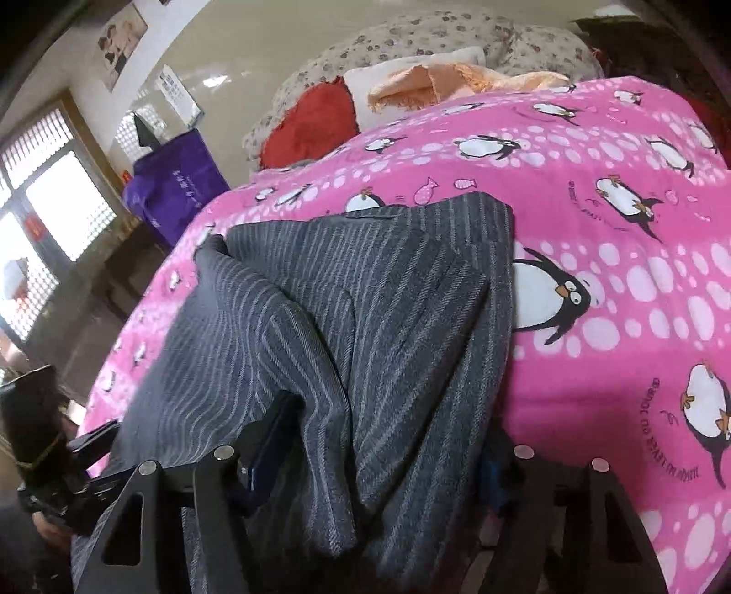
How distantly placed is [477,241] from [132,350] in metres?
0.493

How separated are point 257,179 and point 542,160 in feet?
1.654

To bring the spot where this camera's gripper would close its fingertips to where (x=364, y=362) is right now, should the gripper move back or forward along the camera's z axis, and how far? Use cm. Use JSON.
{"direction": "back", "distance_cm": 2.3}

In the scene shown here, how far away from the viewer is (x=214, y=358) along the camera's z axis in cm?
15.1

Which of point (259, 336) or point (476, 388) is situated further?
point (259, 336)

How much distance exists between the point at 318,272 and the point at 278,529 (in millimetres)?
122

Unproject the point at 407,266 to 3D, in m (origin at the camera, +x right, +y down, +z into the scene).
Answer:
(0.017, -0.024, 0.115)

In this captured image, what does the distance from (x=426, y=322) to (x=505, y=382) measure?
42 mm

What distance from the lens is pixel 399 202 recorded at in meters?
0.177

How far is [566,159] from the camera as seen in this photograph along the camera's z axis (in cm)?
13.5

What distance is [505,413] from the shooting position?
98 mm

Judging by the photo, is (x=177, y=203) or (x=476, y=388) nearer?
(x=476, y=388)

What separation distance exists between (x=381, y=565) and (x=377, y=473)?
0.034m

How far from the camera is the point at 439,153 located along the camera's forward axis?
0.617 ft

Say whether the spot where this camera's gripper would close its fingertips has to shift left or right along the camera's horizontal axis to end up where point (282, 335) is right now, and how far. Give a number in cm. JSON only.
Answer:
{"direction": "left", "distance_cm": 3.9}

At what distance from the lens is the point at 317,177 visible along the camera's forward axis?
11.16 inches

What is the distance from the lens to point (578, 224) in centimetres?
11.9

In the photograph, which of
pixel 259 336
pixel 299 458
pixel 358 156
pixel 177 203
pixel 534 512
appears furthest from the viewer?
pixel 177 203

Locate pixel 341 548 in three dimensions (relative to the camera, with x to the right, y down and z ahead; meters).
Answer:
(-0.009, 0.073, 0.070)

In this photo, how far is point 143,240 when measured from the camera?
1445mm

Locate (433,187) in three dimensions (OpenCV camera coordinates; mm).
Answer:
(44, -90, 168)

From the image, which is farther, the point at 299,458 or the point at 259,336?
the point at 259,336

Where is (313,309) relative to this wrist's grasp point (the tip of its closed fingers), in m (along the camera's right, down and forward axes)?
(-0.027, -0.043, 0.004)

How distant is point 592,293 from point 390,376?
0.332 ft

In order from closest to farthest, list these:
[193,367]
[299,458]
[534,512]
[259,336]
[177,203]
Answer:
1. [534,512]
2. [299,458]
3. [259,336]
4. [193,367]
5. [177,203]

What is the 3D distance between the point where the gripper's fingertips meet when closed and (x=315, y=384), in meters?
0.032

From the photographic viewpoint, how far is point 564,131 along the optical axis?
146 mm
